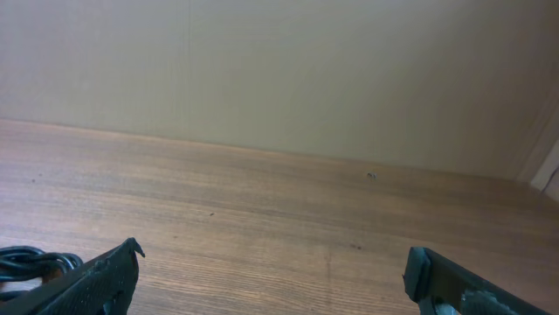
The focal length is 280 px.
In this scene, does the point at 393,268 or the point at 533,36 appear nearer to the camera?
the point at 393,268

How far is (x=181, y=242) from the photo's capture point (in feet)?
1.170

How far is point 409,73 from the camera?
0.559 m

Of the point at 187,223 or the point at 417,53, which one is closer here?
the point at 187,223

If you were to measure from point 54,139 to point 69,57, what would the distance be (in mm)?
175

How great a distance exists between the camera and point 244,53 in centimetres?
56.5

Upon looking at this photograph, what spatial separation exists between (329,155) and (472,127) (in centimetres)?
30.5

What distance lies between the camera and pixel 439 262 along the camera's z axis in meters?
0.080

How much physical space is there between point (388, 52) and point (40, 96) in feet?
2.472

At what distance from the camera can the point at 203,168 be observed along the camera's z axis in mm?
535

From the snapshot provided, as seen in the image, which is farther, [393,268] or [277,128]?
[277,128]

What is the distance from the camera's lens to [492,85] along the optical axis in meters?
0.556

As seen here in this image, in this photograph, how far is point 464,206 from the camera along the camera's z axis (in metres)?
0.504

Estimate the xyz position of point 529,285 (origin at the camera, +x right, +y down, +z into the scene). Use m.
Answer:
(0.315, 0.160, 0.349)

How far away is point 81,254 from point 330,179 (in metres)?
0.403

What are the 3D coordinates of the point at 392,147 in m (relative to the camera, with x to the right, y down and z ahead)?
(0.257, -0.021, 0.625)

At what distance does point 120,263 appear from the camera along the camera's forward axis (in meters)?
0.084
